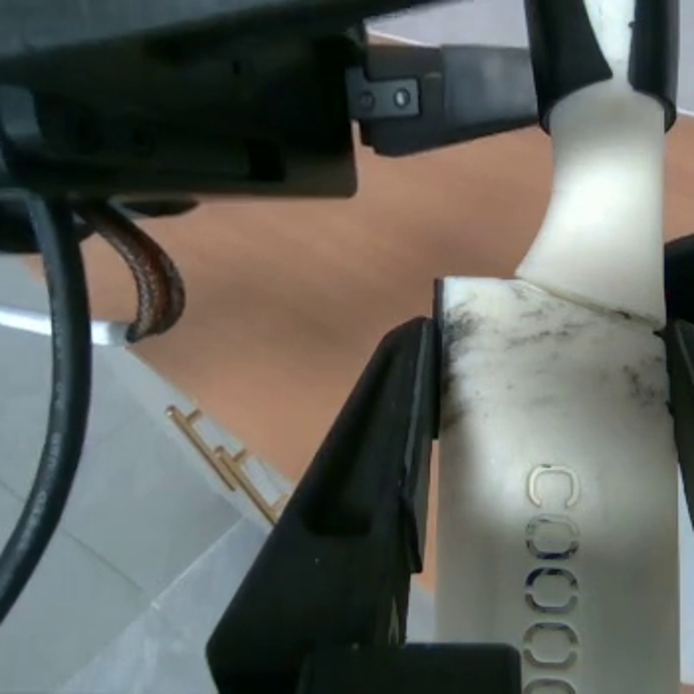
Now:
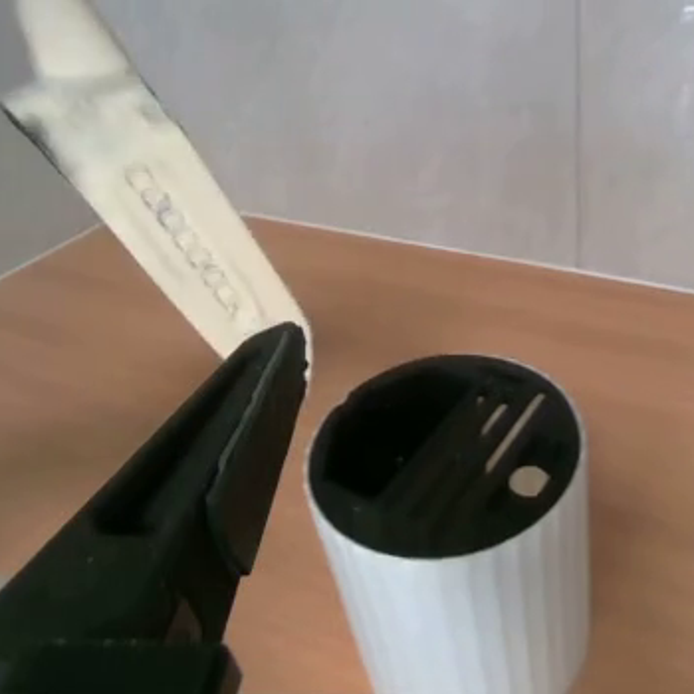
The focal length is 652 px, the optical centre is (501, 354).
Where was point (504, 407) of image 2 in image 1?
out of view
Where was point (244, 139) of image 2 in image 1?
out of view
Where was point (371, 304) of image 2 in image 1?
hidden
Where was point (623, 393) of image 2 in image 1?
out of view
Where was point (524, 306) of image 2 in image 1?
out of view
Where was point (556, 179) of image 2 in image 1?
out of view
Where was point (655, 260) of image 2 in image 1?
out of view
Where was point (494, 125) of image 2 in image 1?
out of view
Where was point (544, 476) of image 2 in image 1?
out of view
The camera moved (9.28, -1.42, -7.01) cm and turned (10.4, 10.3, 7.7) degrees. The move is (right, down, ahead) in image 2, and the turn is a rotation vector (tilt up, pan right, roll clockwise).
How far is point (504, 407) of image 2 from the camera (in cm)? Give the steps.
In image 1: out of view, so can't triangulate
Estimated depth ≈ 36.9 cm
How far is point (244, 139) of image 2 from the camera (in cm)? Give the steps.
In image 1: out of view, so can't triangulate
Estimated depth ≈ 99.6 cm
